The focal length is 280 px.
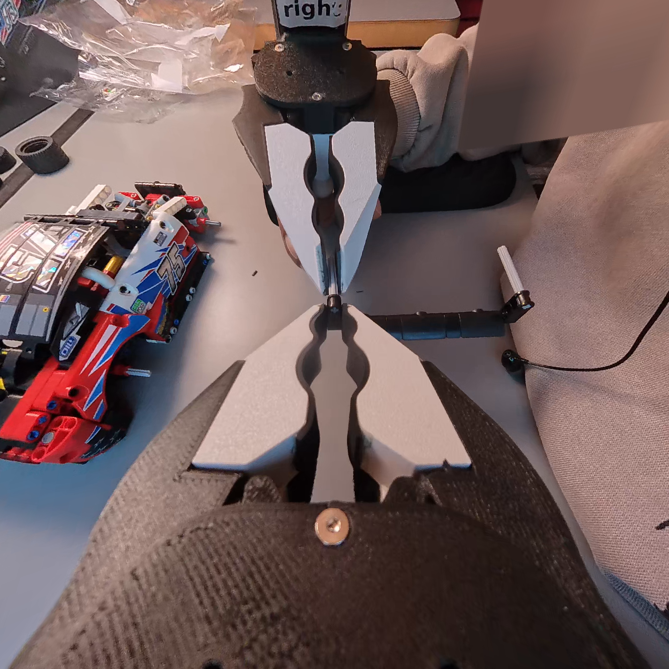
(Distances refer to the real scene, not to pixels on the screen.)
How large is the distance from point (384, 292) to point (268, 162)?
0.129 meters

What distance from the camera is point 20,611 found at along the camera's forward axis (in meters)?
0.147

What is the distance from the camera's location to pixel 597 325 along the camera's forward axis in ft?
0.544

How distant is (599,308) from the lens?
0.166m

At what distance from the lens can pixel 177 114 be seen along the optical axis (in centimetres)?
40.2

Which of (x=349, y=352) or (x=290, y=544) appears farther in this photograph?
(x=349, y=352)

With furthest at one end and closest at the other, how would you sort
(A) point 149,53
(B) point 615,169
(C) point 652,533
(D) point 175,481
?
1. (A) point 149,53
2. (B) point 615,169
3. (C) point 652,533
4. (D) point 175,481

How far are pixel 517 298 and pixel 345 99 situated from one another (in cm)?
14.6

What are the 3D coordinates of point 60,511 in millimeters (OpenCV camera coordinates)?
(-165, 106, 168)

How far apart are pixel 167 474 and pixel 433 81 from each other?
31.3 centimetres

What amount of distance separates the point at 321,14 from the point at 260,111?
2.47 inches

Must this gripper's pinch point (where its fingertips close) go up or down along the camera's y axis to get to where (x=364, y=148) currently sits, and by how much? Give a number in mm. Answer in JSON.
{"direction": "up", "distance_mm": 90}

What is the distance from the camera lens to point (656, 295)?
0.456ft

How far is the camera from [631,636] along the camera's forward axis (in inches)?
5.26

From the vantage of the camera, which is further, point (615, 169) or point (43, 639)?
point (615, 169)

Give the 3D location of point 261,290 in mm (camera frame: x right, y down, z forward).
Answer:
(-64, -38, 244)

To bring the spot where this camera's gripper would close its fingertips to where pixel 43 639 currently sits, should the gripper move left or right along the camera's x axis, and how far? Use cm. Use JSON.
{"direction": "left", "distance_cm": 4.2}

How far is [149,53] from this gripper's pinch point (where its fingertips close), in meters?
0.517

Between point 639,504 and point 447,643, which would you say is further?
point 639,504

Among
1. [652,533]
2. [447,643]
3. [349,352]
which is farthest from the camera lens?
[652,533]

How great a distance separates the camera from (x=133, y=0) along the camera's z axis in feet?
1.437

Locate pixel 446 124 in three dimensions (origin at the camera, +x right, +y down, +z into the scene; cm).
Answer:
(10.1, -19.0, 25.4)

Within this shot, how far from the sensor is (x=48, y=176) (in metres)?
0.340

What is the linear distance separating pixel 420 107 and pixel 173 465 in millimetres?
300

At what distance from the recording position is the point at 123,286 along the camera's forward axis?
19.4 cm

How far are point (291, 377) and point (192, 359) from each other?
0.158 m

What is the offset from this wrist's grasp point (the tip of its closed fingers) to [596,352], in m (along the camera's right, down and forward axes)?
(0.153, 0.025, 0.011)
